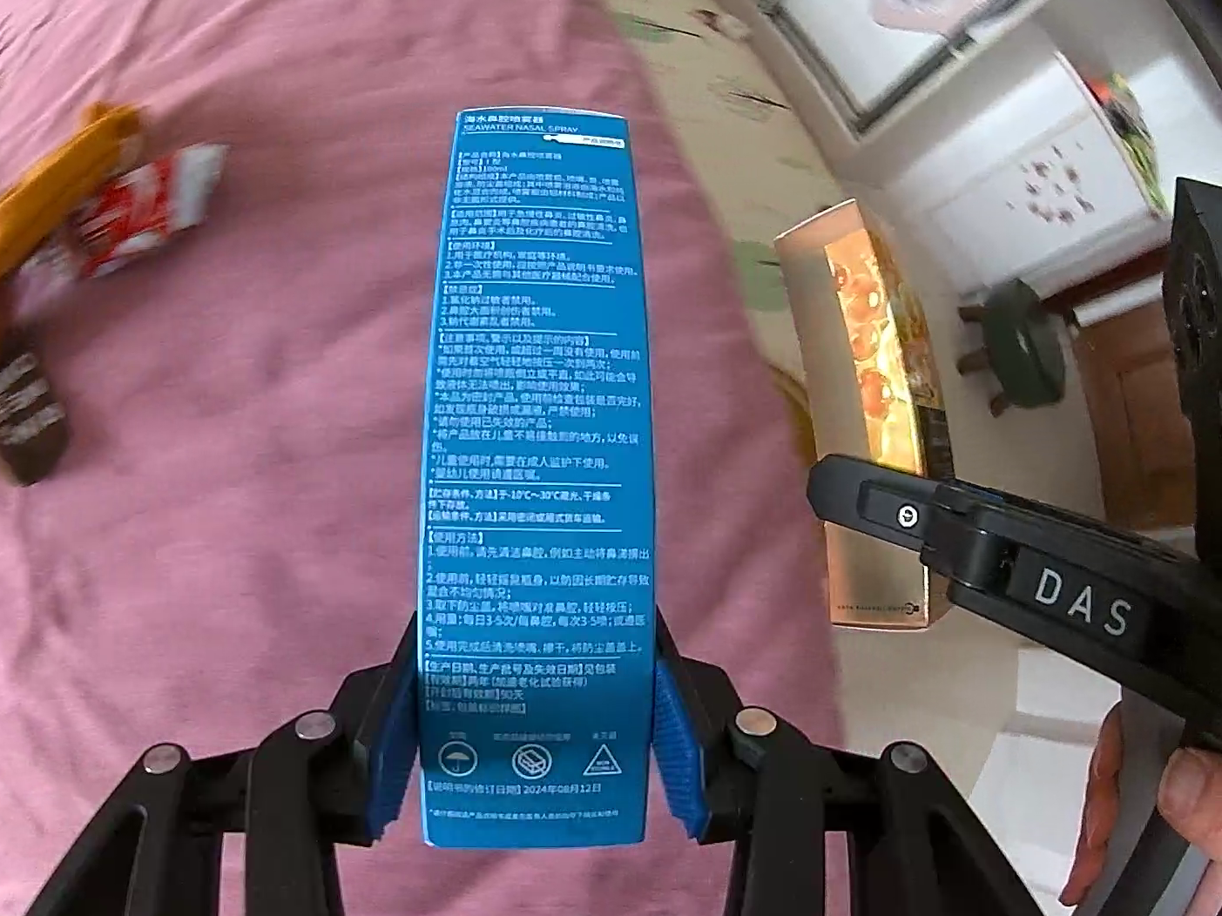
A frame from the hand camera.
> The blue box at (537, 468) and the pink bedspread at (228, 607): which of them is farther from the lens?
That would be the pink bedspread.
